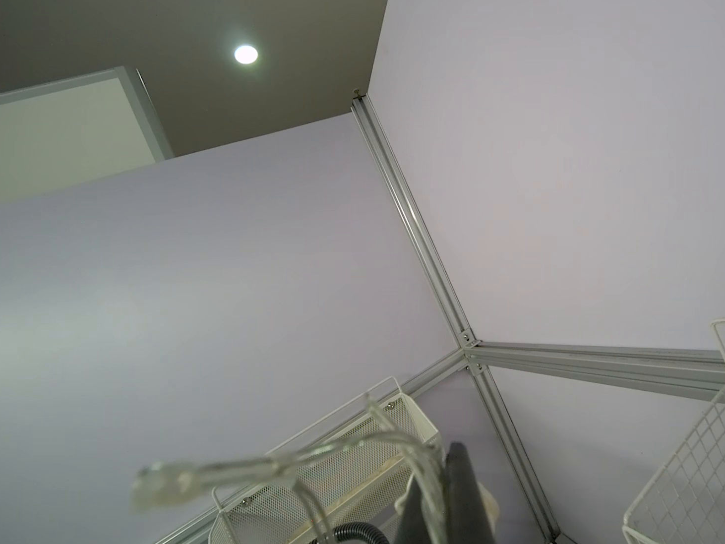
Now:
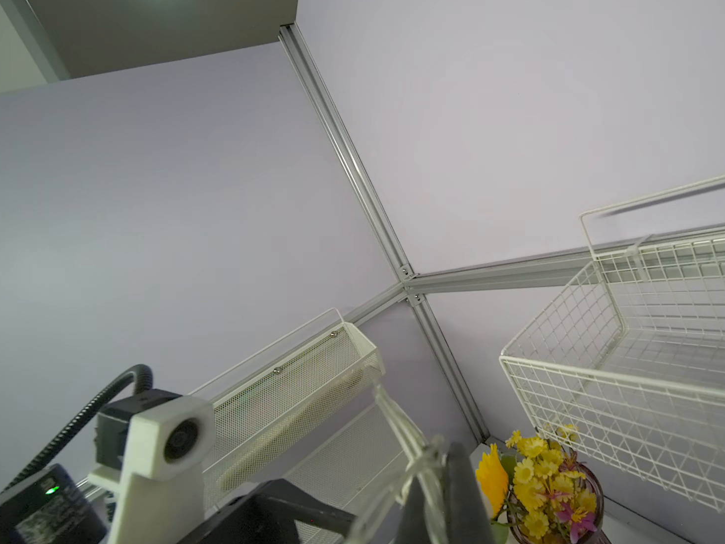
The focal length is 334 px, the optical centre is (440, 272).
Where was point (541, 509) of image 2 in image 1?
out of view
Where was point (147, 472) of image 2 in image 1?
out of view
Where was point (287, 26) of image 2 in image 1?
[359, 98]
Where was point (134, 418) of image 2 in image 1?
moved
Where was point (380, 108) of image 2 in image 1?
[447, 174]
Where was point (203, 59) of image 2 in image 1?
[282, 133]
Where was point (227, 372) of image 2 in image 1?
[284, 443]
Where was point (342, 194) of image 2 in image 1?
[404, 256]
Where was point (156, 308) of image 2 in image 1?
[223, 373]
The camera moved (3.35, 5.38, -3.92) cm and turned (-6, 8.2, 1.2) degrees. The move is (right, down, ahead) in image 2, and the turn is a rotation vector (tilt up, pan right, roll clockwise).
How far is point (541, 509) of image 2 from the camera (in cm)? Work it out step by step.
Match in image 1: out of view, so can't triangulate
Estimated depth ≈ 31.1 cm
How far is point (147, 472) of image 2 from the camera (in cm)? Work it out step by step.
Match in image 1: out of view, so can't triangulate
Estimated depth ≈ 16.4 cm
